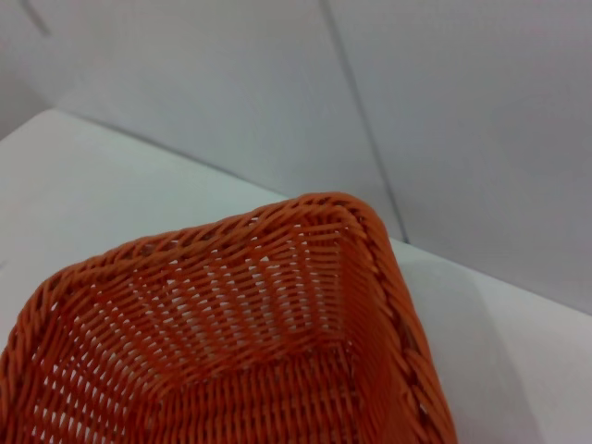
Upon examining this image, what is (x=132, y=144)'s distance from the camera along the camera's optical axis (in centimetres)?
59.9

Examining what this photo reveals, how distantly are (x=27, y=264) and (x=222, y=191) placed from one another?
0.190 m

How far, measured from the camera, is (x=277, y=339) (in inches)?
13.82

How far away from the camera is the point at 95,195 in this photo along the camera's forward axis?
55.1 centimetres

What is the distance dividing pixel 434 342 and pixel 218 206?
223 millimetres

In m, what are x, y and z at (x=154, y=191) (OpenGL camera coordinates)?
(-0.137, 0.030, -0.522)

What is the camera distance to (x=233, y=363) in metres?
0.355

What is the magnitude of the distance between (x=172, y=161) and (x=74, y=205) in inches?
4.14

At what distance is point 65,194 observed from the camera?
22.52 inches

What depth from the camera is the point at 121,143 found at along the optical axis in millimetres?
609

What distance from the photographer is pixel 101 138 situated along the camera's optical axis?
63.5 centimetres

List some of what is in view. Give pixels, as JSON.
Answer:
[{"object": "basket", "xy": [240, 315]}]

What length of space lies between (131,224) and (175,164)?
79mm

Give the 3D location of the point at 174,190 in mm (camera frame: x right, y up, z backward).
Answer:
(-117, 30, -512)

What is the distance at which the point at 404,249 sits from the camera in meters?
0.379
